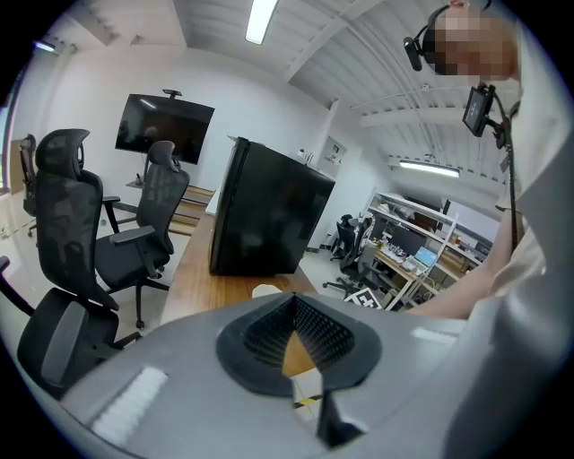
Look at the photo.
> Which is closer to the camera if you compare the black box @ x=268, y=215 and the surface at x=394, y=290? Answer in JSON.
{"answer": "black box @ x=268, y=215"}
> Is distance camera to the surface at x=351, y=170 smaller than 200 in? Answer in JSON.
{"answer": true}
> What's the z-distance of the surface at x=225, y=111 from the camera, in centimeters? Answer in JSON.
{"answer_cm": 138.8}
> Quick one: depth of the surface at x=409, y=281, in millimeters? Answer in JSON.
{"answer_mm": 1340}
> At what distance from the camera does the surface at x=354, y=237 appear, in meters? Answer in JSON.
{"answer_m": 2.268}
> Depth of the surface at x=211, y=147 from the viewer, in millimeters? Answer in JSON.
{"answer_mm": 1530}
